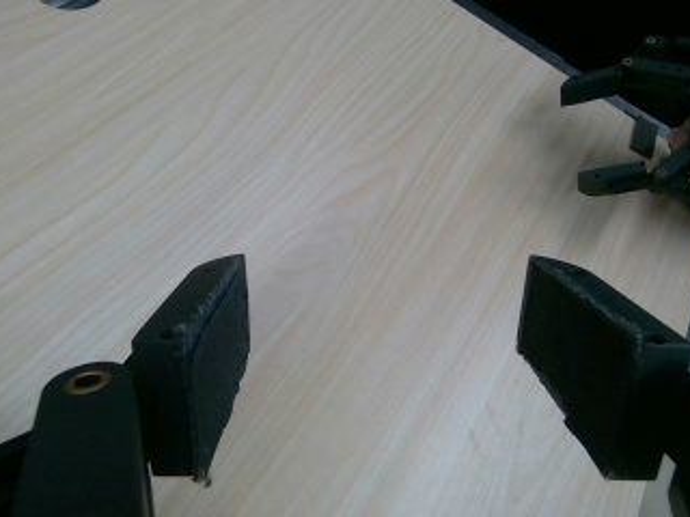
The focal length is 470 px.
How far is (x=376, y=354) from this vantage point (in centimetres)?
27.4

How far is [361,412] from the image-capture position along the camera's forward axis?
257 mm

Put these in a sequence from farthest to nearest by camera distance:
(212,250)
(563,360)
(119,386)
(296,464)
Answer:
1. (212,250)
2. (296,464)
3. (563,360)
4. (119,386)

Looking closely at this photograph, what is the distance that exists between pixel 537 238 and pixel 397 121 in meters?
0.14

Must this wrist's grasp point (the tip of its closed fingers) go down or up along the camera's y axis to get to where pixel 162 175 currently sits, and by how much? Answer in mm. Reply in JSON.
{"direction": "up", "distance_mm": 60}

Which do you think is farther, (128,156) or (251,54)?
(251,54)

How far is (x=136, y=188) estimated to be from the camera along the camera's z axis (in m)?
0.29

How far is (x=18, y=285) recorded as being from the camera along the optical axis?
247 millimetres

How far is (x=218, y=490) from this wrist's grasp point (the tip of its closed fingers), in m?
0.17

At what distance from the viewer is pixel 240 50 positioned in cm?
36.0

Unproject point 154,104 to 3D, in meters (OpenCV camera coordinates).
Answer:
(-0.130, -0.105, 0.318)

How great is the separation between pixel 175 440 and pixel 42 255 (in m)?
0.23

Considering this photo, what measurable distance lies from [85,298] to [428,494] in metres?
0.21

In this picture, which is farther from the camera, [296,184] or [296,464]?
[296,184]

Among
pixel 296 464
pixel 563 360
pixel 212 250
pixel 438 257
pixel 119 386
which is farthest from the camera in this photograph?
pixel 438 257

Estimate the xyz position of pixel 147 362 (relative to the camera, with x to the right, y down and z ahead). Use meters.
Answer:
(-0.029, 0.015, 0.068)

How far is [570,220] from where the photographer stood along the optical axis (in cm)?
35.4

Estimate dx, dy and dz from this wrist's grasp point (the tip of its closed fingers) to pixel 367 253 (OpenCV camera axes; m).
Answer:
(0.005, -0.011, 0.190)

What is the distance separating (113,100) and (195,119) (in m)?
0.05

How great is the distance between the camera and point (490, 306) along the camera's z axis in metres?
0.30

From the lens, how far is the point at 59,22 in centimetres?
33.1

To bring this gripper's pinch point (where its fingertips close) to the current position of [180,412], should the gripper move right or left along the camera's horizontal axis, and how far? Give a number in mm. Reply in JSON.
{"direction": "left", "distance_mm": 34}

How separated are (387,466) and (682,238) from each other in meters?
0.30

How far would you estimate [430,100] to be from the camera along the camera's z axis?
1.254 feet

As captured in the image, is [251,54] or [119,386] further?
[251,54]

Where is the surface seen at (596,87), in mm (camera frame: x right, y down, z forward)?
(190, -130, 352)

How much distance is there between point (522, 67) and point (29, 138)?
39.7cm
